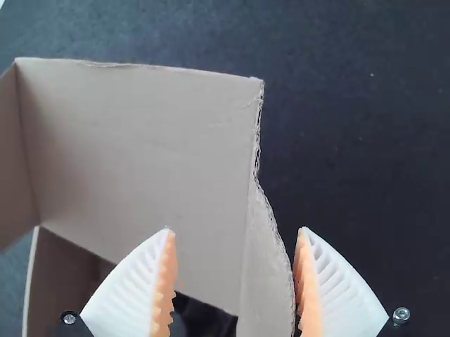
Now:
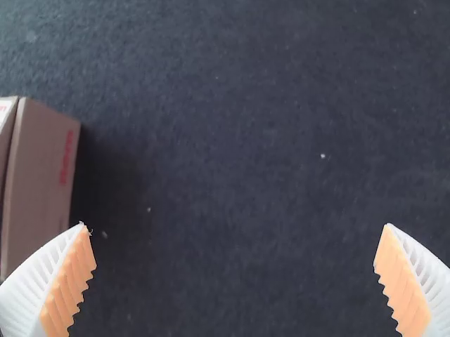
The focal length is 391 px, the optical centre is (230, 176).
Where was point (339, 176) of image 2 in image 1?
out of view
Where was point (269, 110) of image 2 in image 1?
out of view
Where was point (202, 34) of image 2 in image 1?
[431, 223]
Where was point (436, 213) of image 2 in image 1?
out of view
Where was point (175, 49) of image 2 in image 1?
[402, 235]
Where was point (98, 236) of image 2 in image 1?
out of view
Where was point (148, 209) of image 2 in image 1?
out of view
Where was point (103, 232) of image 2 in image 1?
out of view
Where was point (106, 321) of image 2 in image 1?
out of view
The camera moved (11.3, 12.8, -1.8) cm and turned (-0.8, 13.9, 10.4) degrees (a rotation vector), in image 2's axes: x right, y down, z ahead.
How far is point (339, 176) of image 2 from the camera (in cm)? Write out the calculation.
Match in image 1: out of view, so can't triangulate
Depth by eye ≈ 27.8 cm
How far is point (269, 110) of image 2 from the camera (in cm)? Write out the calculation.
Match in image 1: out of view, so can't triangulate
Depth by eye ≈ 28.9 cm
